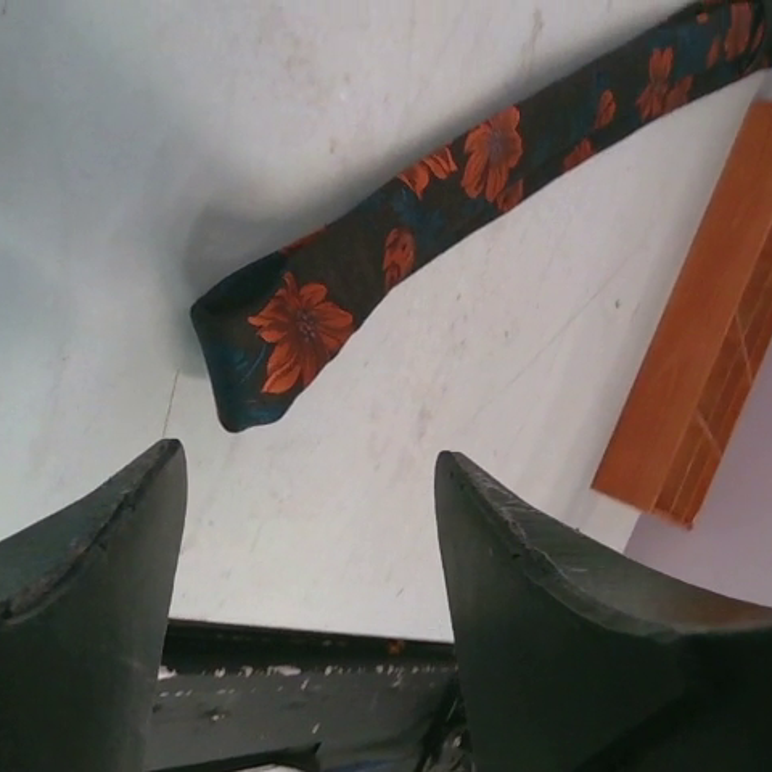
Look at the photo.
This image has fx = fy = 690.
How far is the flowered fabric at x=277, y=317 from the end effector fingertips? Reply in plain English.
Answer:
It measures 0.06 m.
